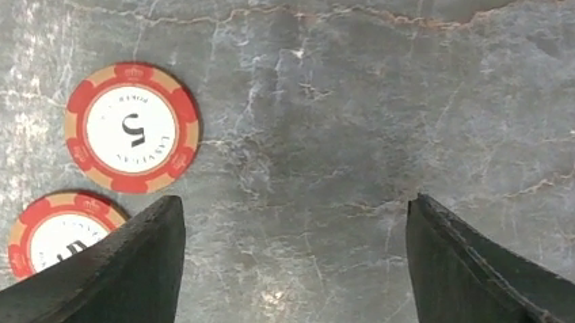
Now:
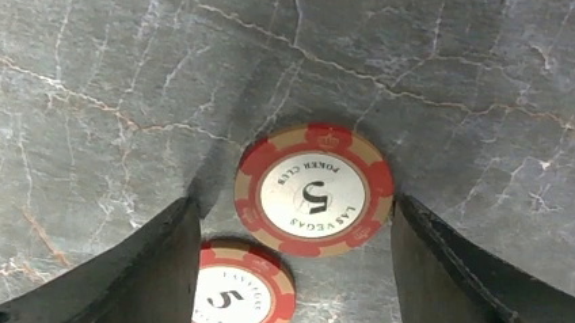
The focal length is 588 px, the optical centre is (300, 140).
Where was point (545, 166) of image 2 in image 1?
[299, 54]
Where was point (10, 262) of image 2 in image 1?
out of view
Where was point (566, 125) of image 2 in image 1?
[298, 14]
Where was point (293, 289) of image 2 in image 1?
hidden
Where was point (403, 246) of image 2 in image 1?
on the gripper
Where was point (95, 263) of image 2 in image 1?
on the gripper
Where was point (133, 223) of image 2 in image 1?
out of view
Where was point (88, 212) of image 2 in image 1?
out of view
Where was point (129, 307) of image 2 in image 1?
on the gripper
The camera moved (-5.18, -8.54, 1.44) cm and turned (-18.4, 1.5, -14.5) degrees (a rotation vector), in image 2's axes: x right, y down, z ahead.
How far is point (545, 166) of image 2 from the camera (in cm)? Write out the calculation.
Match in image 1: (299, 54)
Lens distortion: small
Corrected for the turn = (299, 54) rotated by (18.4, -1.5, 14.5) degrees = (332, -153)
Shift in y = -153 - 166 = -319 px
Pixels from centre = -153 - 140 = -293 px
Depth = (focal length · move down - pixels from centre · move ahead) / shift = (588 · (-8.54) - (-293) · 1.44) / (-319) = (-5021.52 - (-421.92)) / (-319) = -4599.6 / (-319) = 14.4 cm
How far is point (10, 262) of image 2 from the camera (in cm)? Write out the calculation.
Match in image 1: out of view, so can't triangulate
Depth ≈ 16.3 cm
